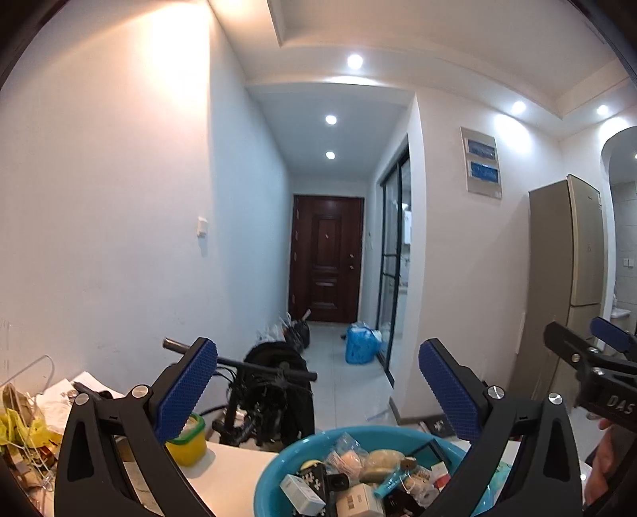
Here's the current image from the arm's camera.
A string stretched from the bicycle @ (262, 393) to the yellow jar @ (186, 440) would measure 79.2 cm.
distance from the blue plastic basin @ (275, 473) to the spot at (182, 125) is roughly 121.1 cm
The depth of the bicycle @ (262, 393) is 104.0 cm.
The blue plastic basin @ (275, 473) sits 26.1 cm from the camera.
The distance from the camera to the spot at (405, 199) is 216.2 cm.
The z-distance from the camera to the yellow jar @ (186, 440) is 30.4 cm.
